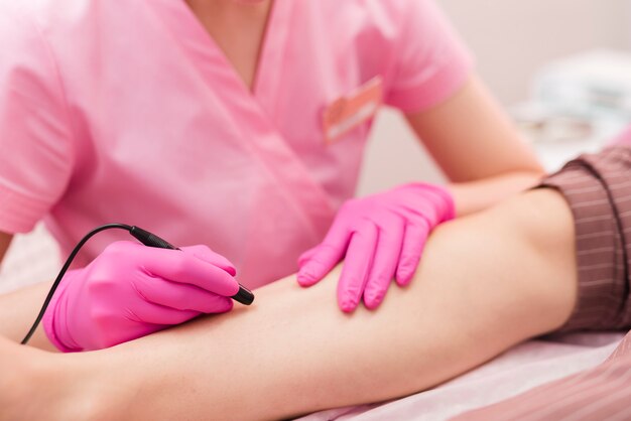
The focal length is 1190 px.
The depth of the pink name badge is 1095 millimeters.
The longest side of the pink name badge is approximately 70 millimeters.
